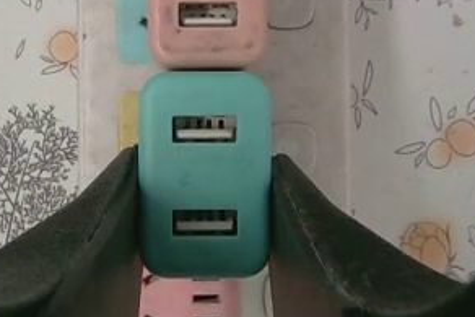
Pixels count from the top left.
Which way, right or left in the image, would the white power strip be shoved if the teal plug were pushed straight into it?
right
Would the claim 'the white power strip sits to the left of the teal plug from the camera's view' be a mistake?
yes
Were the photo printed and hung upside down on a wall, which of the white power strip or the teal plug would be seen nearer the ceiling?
the teal plug
